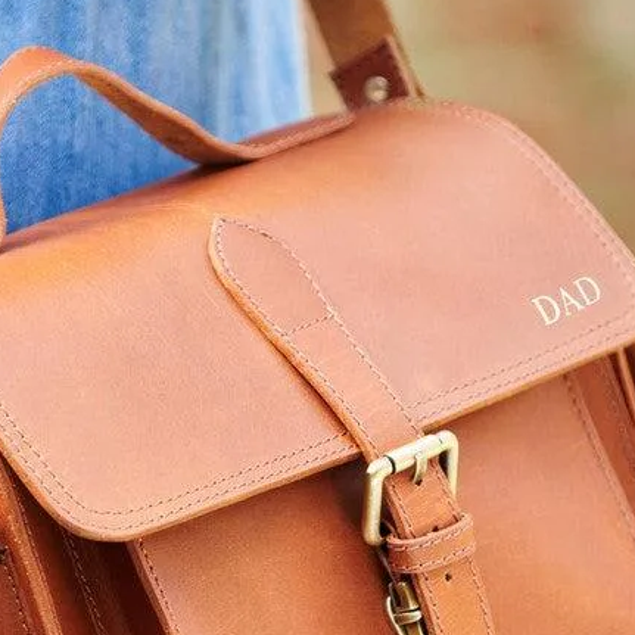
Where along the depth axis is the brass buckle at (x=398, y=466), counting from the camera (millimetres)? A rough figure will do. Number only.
937
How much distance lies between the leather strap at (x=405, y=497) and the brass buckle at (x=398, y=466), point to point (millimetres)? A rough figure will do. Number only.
14
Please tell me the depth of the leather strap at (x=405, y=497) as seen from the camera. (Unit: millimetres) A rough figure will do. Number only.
945
